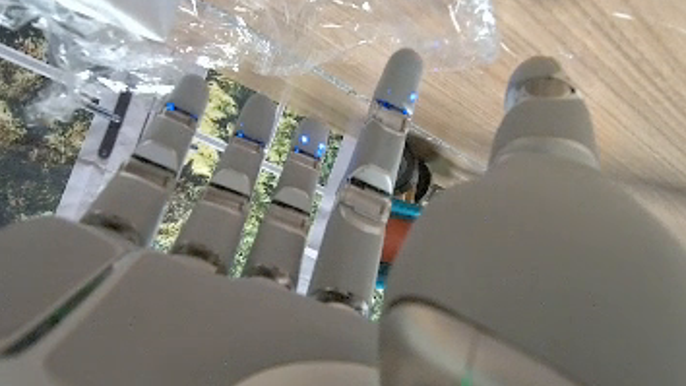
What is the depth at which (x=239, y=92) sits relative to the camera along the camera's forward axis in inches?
22.81

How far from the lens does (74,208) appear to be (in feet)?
1.635

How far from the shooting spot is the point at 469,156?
442 millimetres

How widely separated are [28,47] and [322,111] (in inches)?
13.03

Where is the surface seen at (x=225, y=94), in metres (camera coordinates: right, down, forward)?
(-0.159, -0.124, 0.571)

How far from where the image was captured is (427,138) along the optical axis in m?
0.437

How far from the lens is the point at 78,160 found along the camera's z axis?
0.493 metres

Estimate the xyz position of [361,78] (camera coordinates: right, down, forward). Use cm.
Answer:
(1.3, -8.0, 32.2)

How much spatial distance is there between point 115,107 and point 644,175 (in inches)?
20.61

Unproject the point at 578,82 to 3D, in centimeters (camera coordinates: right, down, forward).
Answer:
(10.3, -4.5, 19.1)

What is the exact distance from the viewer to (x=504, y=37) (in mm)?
177

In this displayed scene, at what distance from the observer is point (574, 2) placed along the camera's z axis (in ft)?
0.450

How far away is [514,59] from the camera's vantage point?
7.57 inches

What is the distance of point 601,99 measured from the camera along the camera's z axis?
19.7 centimetres

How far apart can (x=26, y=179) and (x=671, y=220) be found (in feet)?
2.072
